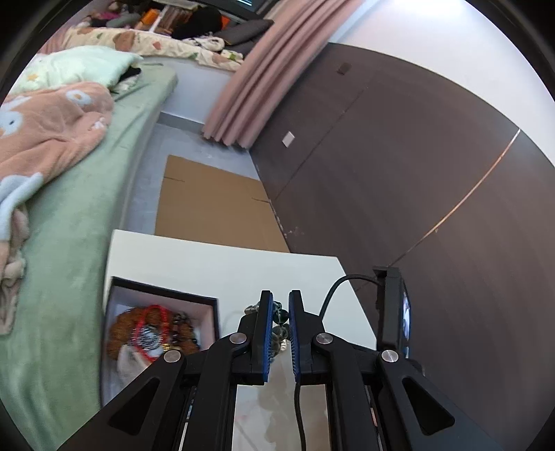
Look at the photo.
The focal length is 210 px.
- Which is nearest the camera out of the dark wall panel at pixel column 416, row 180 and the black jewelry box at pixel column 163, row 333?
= black jewelry box
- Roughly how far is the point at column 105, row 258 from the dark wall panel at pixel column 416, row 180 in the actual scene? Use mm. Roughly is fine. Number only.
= 861
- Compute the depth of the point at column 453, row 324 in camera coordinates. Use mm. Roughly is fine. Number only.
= 465
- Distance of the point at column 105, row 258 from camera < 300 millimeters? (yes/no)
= Yes.
